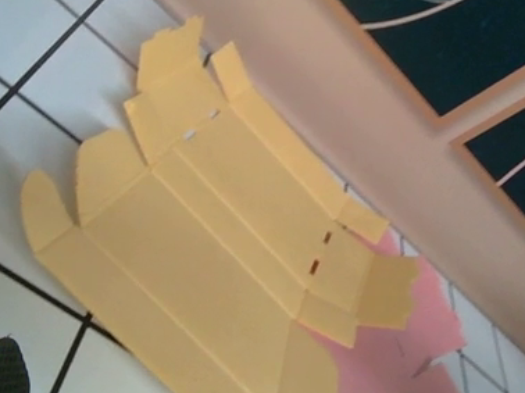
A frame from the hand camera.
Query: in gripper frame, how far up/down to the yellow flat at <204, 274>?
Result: 14.9 cm down.
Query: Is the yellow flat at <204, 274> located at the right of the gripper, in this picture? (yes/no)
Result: No.
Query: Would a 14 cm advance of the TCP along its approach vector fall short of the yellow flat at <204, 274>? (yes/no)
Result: Yes.
